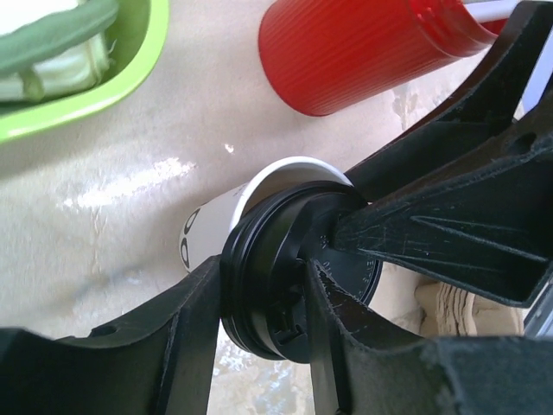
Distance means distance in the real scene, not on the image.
A straight line from pixel [271, 322] to pixel [130, 152] would be 153 mm long.
Pixel [271, 322] has a depth from the camera of 132 mm.
Between pixel [303, 236] and pixel [295, 53], the distance is 162 mm.
Pixel [183, 284] is at a depth of 107 mm.
A string stretched from pixel [183, 284] to pixel [189, 112] would measure 168 mm.
Relative to the camera, pixel [295, 53] sits at a depth of 244 mm.
